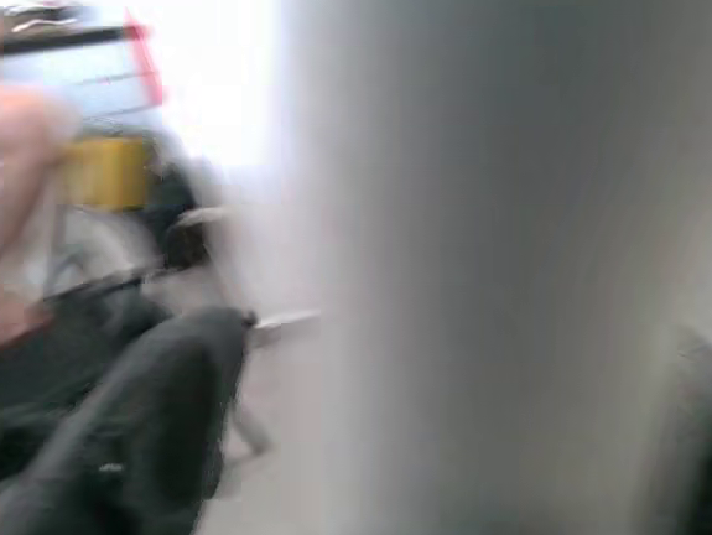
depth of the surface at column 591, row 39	3.7 in
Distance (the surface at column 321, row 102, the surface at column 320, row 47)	0.5 in
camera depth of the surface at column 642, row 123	4.0 in
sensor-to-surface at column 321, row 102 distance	4.8 in
